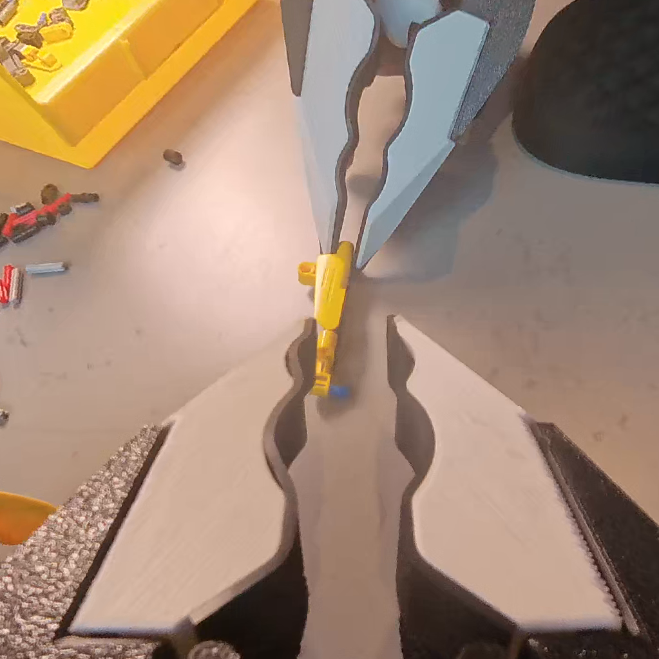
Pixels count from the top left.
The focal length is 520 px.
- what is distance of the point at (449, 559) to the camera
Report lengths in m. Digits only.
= 0.068
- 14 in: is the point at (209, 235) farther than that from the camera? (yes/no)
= No
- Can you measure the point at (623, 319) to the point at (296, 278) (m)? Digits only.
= 0.141
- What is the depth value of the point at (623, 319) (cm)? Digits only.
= 19.4
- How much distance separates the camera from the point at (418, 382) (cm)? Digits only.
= 10.5
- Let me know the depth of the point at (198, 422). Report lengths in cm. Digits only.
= 9.7
